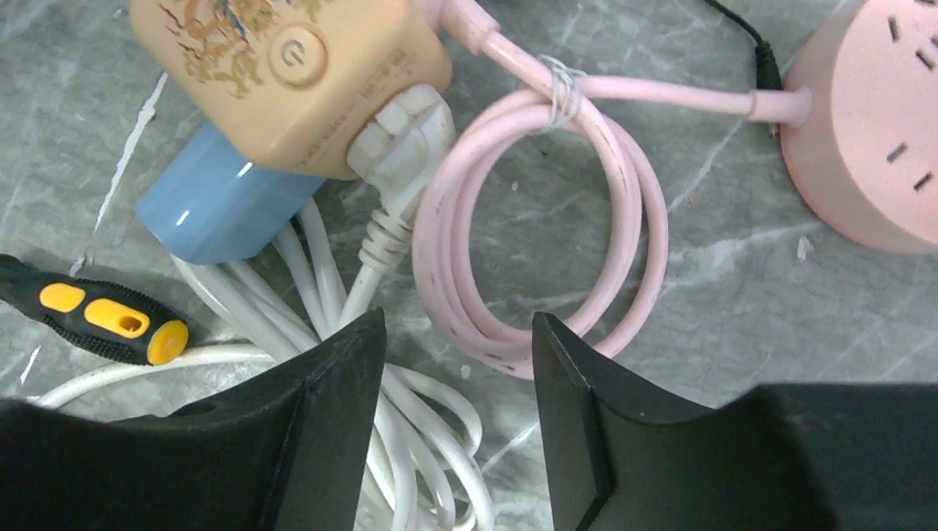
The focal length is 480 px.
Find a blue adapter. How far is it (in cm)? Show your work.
Pixel: (215, 205)
Edges: (177, 157), (272, 236)
Apparent span = √((272 - 177)² + (236 - 157)²) = 124 px
True span ≈ 3.6 cm
Distance from the camera = focal length × true span / apparent span = 480 × 3.6 / 124 = 13.9 cm
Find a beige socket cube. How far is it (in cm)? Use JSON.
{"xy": [283, 77], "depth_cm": 11.1}
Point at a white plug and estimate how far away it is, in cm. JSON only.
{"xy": [399, 133], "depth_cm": 13.2}
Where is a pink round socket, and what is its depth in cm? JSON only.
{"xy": [873, 143], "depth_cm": 15.6}
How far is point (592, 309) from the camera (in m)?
0.176
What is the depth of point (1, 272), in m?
0.177
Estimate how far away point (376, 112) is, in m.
0.128
